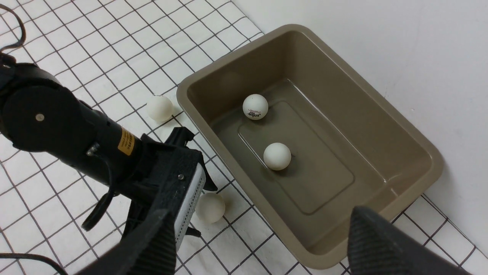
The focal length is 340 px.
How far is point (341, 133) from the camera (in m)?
0.553
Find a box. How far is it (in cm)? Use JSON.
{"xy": [183, 92], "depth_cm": 47.1}
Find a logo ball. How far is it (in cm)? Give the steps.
Location: (254, 106)
Edge pixels: (243, 112), (267, 101)
Size in pixels = √((267 - 243)² + (112 - 101)²) = 26 px
Actual size ≈ 4.0 cm
Distance from the camera = focal length · actual size / size in pixels = 340 · 4.0 / 26 = 52.3 cm
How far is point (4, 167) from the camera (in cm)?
50.2
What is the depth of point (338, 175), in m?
0.520
